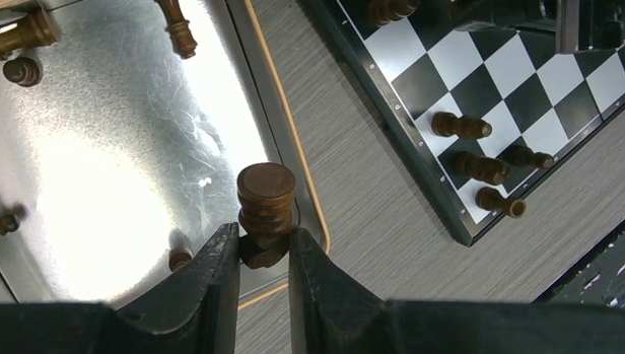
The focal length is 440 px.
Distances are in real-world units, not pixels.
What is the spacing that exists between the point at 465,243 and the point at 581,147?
117mm

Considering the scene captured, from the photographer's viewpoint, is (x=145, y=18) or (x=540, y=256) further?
(x=540, y=256)

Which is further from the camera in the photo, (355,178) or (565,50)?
(355,178)

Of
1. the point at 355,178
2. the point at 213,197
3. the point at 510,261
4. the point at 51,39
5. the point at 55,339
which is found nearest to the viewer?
the point at 55,339

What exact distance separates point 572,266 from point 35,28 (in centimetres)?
44.5

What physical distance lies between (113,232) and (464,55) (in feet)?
0.83

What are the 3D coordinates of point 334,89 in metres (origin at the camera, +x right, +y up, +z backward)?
(0.014, 0.057, -0.292)

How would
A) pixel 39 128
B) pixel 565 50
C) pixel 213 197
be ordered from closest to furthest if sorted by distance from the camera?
pixel 565 50 → pixel 39 128 → pixel 213 197

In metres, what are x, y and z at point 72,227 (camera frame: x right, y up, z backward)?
(-0.144, -0.031, -0.250)

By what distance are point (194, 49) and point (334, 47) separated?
9.2cm

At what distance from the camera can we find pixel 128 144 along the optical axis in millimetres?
252

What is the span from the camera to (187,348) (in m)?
0.07

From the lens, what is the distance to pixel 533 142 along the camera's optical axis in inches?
13.26

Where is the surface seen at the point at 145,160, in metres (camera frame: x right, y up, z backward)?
(-0.101, 0.010, -0.257)

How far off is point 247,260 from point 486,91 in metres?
0.24

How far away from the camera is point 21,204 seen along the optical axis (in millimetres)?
238

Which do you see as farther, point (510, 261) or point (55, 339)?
point (510, 261)

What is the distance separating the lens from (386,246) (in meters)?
0.33

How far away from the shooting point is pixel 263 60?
221 mm

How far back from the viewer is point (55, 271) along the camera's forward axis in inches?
9.88

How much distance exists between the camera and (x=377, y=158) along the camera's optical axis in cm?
31.4

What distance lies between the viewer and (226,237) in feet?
0.41

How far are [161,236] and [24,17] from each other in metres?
0.14
